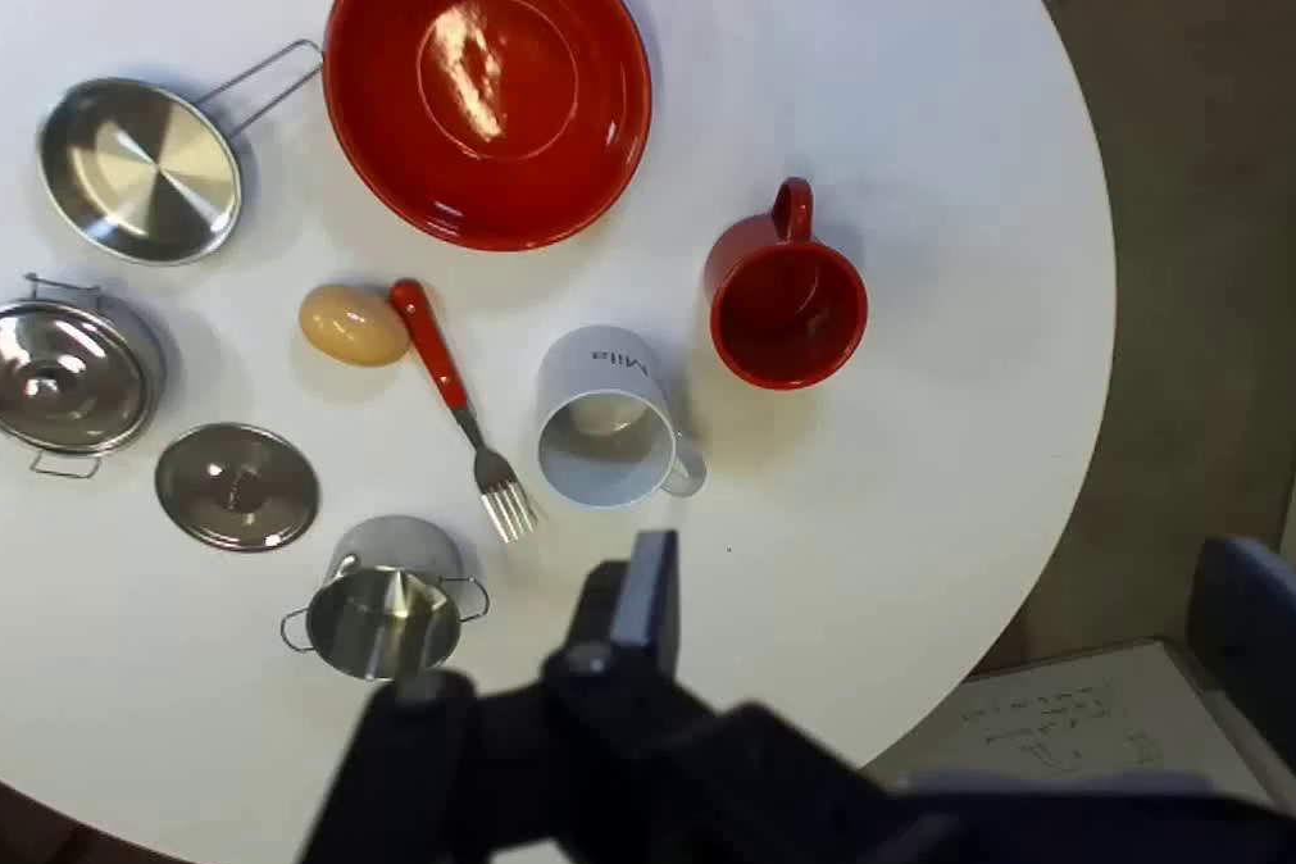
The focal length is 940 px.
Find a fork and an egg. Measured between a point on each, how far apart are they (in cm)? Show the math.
Fork: pixel (505, 498), depth ≈ 63.5 cm
Egg: pixel (351, 324), depth ≈ 54.0 cm
Offset in the image plane ≈ 12.1 cm
Depth offset = 63.5 − 54.0 = 9.5 cm
Distance = √(offset in the image plane² + depth offset²) = √(12.1² + 9.5²) = 15.4 cm
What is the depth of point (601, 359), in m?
0.568
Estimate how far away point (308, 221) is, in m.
0.542
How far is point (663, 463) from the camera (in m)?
0.572
